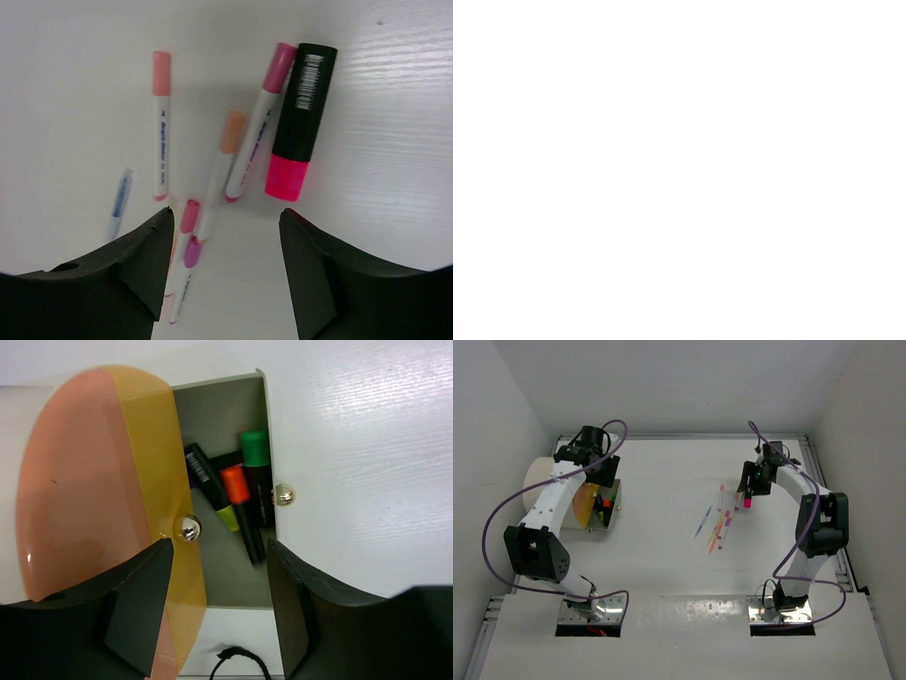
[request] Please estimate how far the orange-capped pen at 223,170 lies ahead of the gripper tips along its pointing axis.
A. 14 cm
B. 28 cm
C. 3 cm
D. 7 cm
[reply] D. 7 cm
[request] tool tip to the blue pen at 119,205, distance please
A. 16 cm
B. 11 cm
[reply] A. 16 cm
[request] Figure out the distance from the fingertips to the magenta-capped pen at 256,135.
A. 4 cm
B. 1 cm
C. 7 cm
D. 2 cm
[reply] C. 7 cm
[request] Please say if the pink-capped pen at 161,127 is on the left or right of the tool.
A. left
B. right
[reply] A. left
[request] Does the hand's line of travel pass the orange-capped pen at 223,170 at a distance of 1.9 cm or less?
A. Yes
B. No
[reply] B. No
